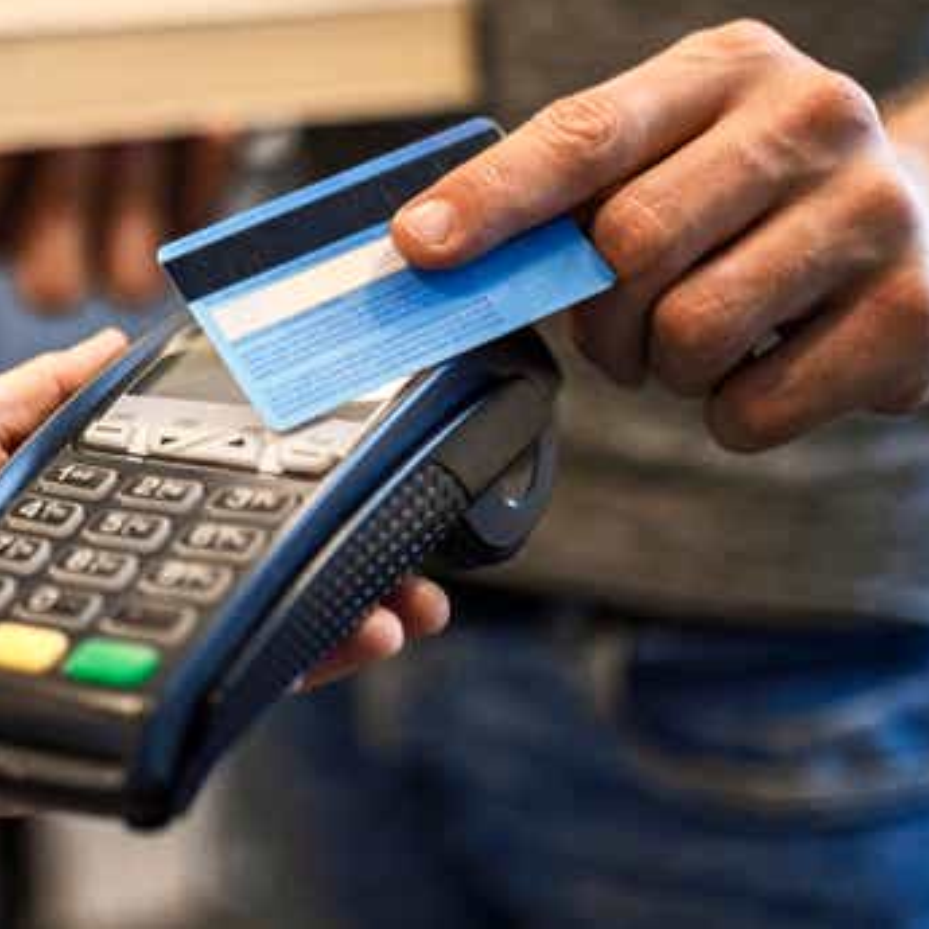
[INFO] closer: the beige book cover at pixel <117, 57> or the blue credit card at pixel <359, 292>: the blue credit card
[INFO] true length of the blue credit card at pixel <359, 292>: 80 millimetres
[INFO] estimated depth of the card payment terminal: 576 millimetres
